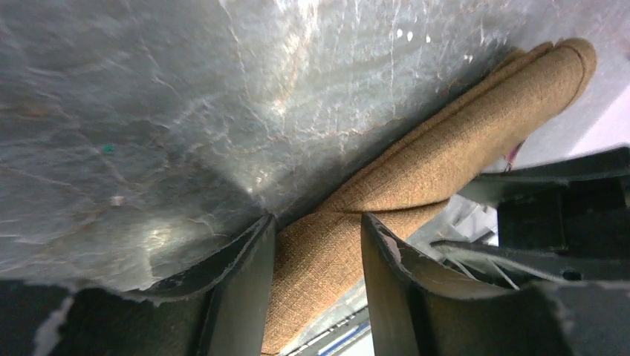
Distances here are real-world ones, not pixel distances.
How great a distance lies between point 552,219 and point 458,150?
125mm

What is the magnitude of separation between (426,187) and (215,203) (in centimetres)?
10.8

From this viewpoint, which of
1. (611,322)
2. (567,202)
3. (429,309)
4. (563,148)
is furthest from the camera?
(563,148)

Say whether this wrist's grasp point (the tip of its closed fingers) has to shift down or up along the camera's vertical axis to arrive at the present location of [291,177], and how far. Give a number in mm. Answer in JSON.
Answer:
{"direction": "up", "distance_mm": 19}

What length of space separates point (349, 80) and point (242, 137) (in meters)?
0.047

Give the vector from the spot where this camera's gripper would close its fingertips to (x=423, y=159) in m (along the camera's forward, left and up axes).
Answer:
(0.011, -0.054, 0.028)

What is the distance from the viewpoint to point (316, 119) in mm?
126

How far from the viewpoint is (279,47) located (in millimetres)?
96

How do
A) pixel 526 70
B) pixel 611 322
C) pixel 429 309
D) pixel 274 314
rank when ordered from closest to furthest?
pixel 611 322, pixel 429 309, pixel 274 314, pixel 526 70

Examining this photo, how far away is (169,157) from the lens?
0.097 meters

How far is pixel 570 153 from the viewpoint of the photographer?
0.669 metres

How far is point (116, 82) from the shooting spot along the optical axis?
0.248ft

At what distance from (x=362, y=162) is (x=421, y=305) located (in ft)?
0.375

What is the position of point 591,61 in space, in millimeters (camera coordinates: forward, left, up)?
(181, -155, 67)

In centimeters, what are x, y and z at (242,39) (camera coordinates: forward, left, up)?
(8.8, 2.1, 3.8)

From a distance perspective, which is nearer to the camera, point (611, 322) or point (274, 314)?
point (611, 322)

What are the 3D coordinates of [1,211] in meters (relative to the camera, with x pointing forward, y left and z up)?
(0.078, 0.077, -0.008)

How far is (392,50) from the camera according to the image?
12.9 centimetres

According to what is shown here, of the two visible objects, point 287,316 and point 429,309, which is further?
point 287,316

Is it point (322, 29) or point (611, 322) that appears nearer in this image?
point (611, 322)

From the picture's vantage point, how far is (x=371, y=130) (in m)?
0.155

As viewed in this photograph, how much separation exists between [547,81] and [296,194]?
0.494ft

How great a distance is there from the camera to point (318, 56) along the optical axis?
0.354 ft

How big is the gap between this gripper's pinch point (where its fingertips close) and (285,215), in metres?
0.016

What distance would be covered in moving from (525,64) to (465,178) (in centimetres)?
7.1

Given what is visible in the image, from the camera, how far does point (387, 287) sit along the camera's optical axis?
8.7 centimetres

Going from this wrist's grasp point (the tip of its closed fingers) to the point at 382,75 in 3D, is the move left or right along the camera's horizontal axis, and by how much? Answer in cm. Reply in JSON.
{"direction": "right", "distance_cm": 2.8}
